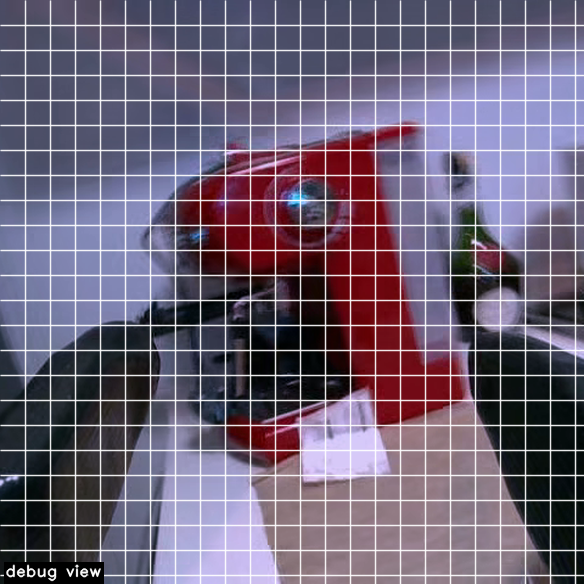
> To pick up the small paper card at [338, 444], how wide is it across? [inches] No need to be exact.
3
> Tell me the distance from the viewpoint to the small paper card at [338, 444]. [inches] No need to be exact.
17
